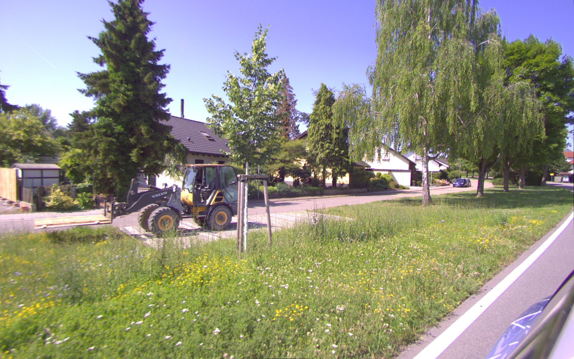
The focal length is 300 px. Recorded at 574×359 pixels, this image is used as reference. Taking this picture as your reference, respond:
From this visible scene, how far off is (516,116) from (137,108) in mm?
23326

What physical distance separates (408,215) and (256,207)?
1208 cm

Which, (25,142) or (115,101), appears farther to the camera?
(25,142)

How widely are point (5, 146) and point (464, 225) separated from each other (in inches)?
1186

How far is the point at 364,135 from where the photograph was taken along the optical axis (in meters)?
18.6

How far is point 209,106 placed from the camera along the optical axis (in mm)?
6202

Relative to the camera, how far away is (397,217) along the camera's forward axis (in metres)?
7.52

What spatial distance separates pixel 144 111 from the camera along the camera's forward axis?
18527 millimetres

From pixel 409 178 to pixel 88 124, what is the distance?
45859mm

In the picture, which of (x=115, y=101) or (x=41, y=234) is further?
(x=115, y=101)

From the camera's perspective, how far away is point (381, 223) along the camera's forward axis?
7616 millimetres

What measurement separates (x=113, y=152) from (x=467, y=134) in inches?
781

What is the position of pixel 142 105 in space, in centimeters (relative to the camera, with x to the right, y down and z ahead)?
(-874, -423, 1840)

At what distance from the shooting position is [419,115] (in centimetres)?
1695

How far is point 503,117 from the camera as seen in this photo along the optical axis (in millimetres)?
19811

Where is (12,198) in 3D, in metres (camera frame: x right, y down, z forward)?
(-15.63, 1.23, 17.12)

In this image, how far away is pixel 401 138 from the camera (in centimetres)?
1843

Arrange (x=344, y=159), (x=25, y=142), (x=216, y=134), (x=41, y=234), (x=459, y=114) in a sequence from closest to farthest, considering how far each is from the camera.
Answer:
(x=216, y=134) < (x=41, y=234) < (x=459, y=114) < (x=25, y=142) < (x=344, y=159)

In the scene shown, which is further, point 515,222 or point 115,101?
point 115,101

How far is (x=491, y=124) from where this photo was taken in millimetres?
16787

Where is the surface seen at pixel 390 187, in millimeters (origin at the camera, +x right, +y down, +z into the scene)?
(14473, 1434, 39887)

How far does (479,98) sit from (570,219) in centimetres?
811

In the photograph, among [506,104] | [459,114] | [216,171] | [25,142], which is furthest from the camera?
[25,142]
